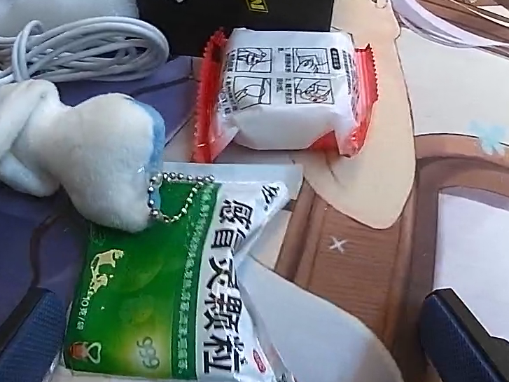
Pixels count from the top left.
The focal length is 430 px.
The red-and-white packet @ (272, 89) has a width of 7 centimetres.
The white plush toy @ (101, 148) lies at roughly 11 centimetres from the camera.
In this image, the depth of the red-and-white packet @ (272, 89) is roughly 14 centimetres.
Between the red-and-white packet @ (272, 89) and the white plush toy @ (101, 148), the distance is 6 centimetres.
